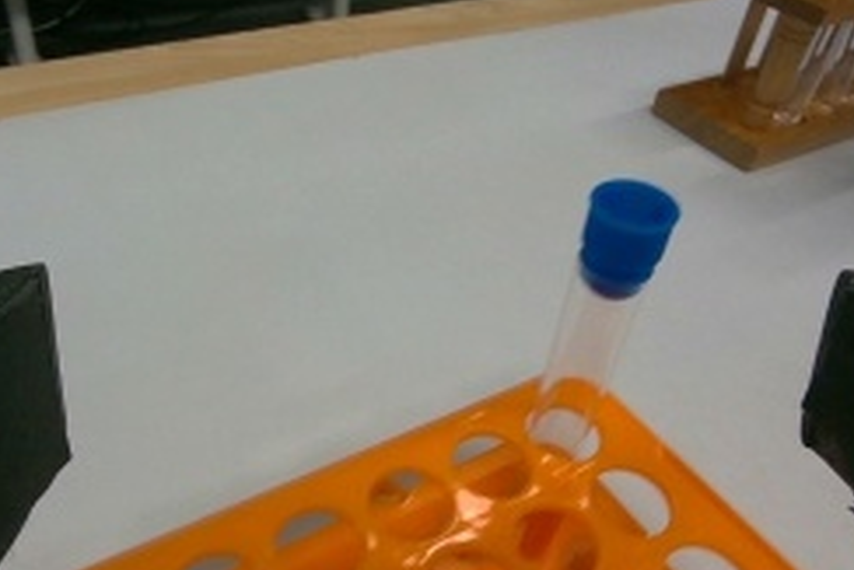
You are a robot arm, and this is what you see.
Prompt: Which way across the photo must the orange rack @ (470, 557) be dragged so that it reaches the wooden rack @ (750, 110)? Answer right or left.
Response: right

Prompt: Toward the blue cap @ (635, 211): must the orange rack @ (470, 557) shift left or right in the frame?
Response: right

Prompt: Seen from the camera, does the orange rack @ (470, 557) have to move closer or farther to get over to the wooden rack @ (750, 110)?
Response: farther

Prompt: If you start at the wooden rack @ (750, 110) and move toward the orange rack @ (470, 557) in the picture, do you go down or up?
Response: down

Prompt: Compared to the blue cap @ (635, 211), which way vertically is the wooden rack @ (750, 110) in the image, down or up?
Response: up

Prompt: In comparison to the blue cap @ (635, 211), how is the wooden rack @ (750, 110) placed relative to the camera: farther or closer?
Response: farther

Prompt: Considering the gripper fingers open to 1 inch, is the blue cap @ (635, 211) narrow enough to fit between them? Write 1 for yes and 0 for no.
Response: 1

